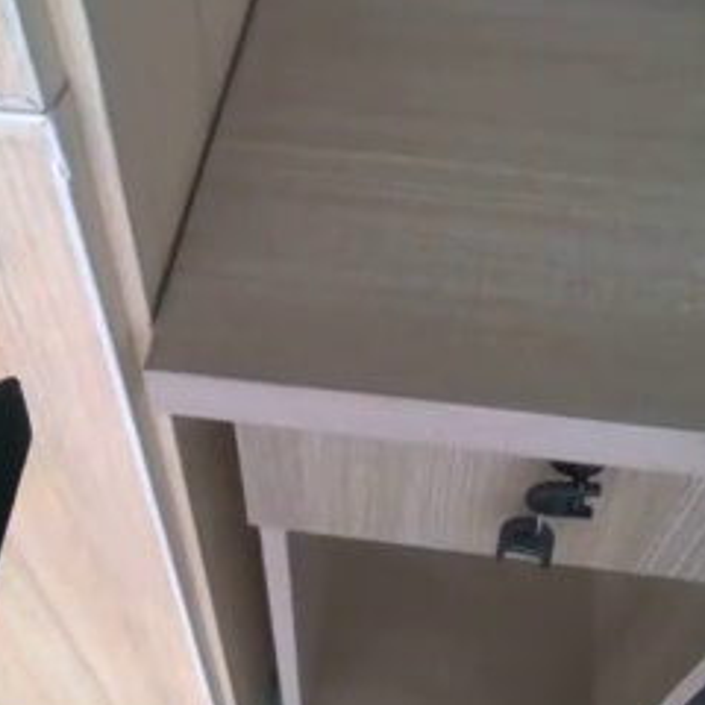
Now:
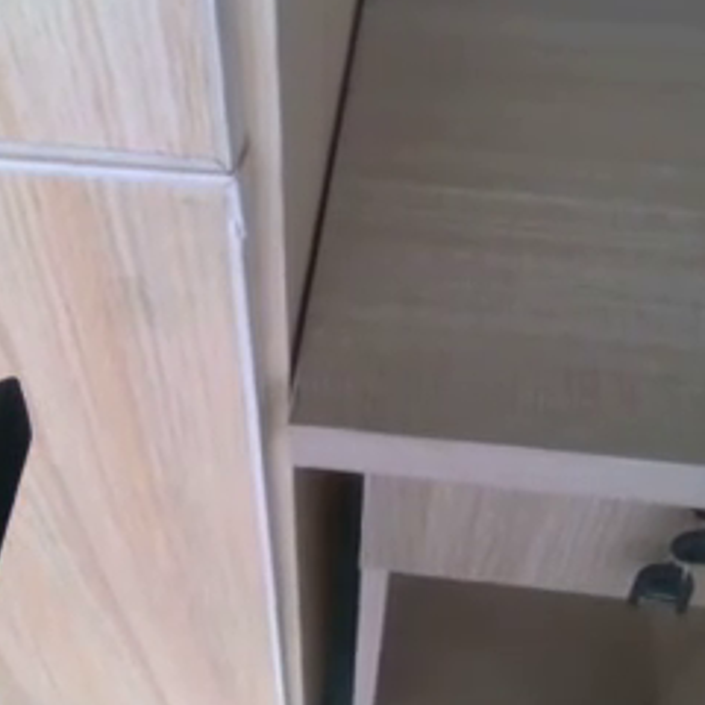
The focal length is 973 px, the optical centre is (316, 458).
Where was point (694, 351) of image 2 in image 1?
[544, 305]
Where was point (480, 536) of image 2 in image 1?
[355, 490]
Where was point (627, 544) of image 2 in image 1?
[490, 497]
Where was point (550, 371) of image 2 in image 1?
[402, 322]
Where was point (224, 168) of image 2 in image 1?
[37, 108]
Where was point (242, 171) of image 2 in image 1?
[59, 112]
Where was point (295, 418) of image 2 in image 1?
[152, 363]
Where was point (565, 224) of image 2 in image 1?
[433, 186]
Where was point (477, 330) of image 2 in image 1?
[335, 283]
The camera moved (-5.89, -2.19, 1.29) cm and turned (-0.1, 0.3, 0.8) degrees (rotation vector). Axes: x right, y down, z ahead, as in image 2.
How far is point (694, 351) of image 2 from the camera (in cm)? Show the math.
Match in image 1: (544, 305)
Lens distortion: small
Without the rotation = (544, 305) rotated by (0.1, -0.3, -0.8) degrees = (537, 300)
Shift in x = 537 - 694 = -157 px
Pixels from centre = 537 - 316 = 221 px
Depth = (focal length · move right - pixels from centre · move ahead) / shift = (973 · (-5.89) - 221 · 1.29) / (-157) = (-5730.97 - 285.09) / (-157) = -6016.06 / (-157) = 38.3 cm
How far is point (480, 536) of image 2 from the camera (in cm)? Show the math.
Match in image 1: (355, 490)
Lens distortion: small
Without the rotation = (355, 490) rotated by (0.1, -0.3, -0.8) degrees = (350, 488)
Shift in x = 350 - 480 = -130 px
Pixels from centre = 350 - 316 = 34 px
Depth = (focal length · move right - pixels from centre · move ahead) / shift = (973 · (-5.89) - 34 · 1.29) / (-130) = (-5730.97 - 43.86) / (-130) = -5774.83 / (-130) = 44.4 cm
